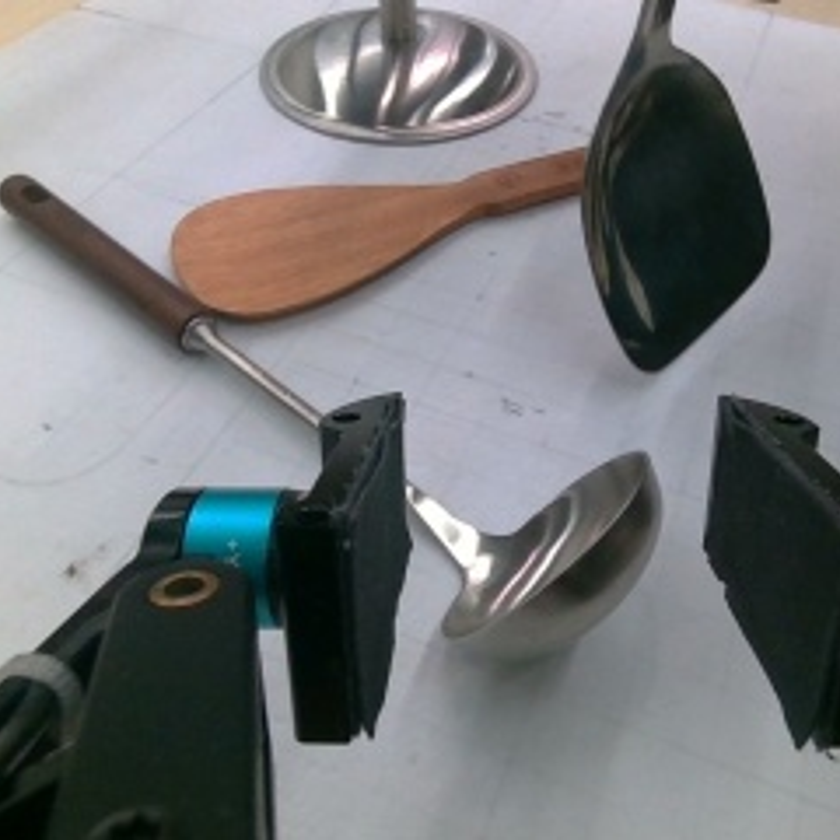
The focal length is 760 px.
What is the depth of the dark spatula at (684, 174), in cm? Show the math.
Actual size ≈ 5.8 cm
Endpoints: (582, 208), (751, 152)
Size in the image = √((751 − 582)² + (208 − 152)²) = 178 px
Depth = focal length × actual size ÷ size in the image = 760 × 5.8 ÷ 178 = 24.8 cm
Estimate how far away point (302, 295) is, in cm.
28.9
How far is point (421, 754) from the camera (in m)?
0.20
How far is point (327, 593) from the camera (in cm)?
7.7
